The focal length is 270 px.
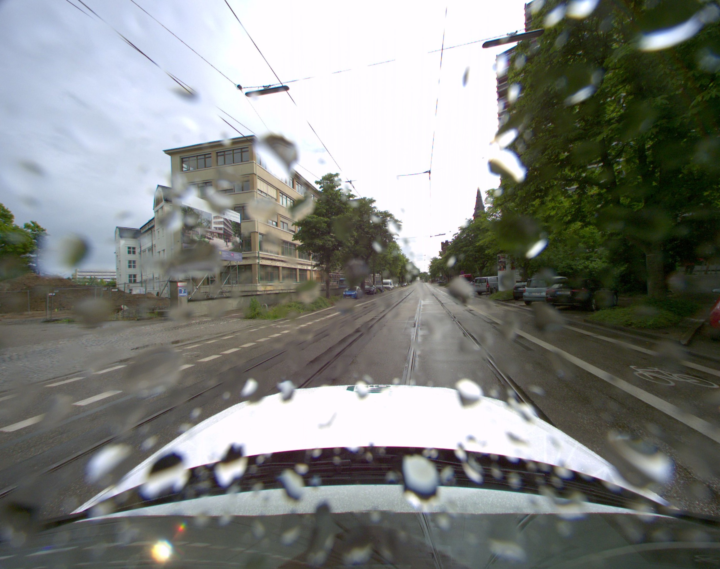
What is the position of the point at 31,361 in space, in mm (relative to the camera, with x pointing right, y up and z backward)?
(-8187, -1900, -6616)

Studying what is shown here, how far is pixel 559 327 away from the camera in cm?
833

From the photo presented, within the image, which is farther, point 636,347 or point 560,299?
point 560,299

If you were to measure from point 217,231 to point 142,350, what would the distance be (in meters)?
11.3

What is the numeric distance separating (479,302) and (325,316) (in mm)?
11420

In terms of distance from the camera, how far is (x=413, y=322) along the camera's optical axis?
10182 millimetres

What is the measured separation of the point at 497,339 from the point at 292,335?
6031 mm

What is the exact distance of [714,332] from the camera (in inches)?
237

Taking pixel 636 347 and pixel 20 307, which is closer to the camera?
pixel 636 347

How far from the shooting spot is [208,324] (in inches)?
484

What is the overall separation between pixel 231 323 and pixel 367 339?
8388mm

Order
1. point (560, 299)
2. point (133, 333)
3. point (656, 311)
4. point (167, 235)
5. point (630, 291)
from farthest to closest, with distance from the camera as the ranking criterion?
1. point (167, 235)
2. point (630, 291)
3. point (560, 299)
4. point (133, 333)
5. point (656, 311)

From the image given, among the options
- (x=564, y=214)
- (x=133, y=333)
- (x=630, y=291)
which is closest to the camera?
(x=133, y=333)

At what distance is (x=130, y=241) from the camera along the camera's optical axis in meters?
77.7

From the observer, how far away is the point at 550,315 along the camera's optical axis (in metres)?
11.1

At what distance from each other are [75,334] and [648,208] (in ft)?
67.8

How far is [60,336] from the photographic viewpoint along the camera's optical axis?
978cm

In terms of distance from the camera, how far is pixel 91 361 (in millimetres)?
6508

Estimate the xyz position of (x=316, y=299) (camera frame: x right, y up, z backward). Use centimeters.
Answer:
(-354, -120, -1950)

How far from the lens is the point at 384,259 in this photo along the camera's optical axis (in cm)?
4581

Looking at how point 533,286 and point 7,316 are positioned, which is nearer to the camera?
point 533,286

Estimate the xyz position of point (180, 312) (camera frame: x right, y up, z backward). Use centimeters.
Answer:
(-937, -147, -1368)

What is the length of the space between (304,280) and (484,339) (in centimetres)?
4879
